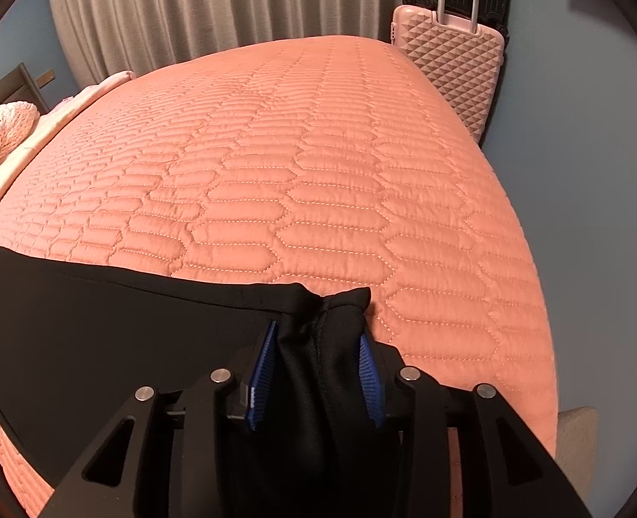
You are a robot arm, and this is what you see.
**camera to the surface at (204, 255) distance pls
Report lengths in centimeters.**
15.7

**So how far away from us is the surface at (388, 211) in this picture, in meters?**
0.176

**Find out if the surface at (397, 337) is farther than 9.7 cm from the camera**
yes

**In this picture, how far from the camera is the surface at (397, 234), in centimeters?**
16.5

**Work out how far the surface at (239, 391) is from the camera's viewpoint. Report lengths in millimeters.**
71

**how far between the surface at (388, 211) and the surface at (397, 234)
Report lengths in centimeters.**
2.1

